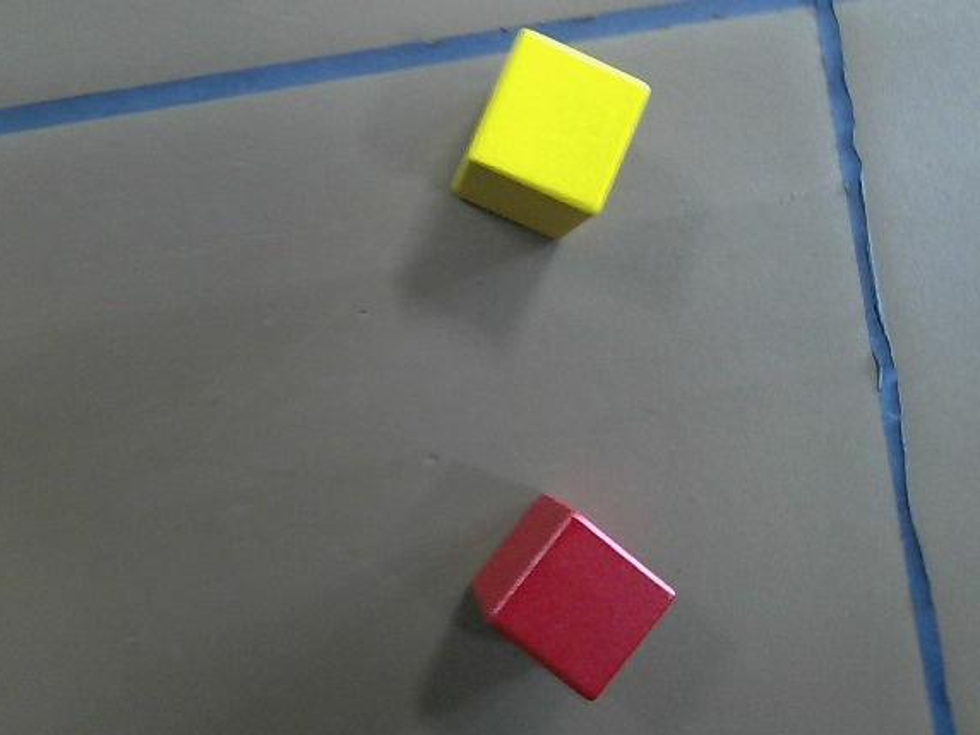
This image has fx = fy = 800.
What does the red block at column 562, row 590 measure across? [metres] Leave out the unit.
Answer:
0.061
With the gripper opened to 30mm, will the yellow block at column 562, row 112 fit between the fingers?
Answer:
no
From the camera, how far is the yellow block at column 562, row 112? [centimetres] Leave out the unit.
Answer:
27.1
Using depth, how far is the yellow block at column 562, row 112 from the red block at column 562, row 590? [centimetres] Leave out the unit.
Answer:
16.4
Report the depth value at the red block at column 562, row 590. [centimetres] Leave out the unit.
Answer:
27.7
